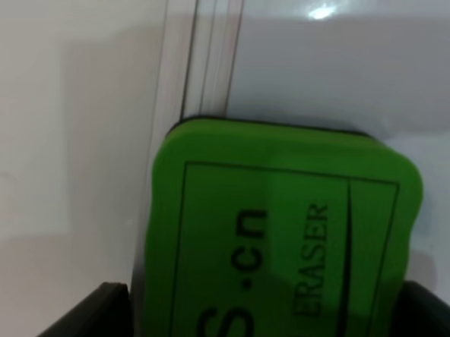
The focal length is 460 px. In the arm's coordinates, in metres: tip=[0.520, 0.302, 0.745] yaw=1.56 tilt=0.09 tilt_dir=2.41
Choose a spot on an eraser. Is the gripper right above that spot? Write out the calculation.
Eraser: pixel (281, 243)
Where the gripper would land: (260, 296)
Gap right in the picture ≈ 0.003 m
Gap up in the picture ≈ 0.024 m
Picture right, in the arm's axes = (cos(yaw), sin(yaw)) = (cos(1.56), sin(1.56)) = (0.011, 1.000)
Picture up, in the arm's axes = (-sin(yaw), cos(yaw)) = (-1.000, 0.011)
Move = gap right × picture right + gap up × picture up = 0.003 × (0.011, 1.000) + 0.024 × (-1.000, 0.011) = (-0.024, 0.003) m
Goal = tip + move = (0.520, 0.302) + (-0.024, 0.003) = (0.496, 0.305) m
Length of the move = √((-0.024)² + 0.003²) = 0.024 m
Lined up (within 0.02 m)? 0.024 ≥ 0.02, so no
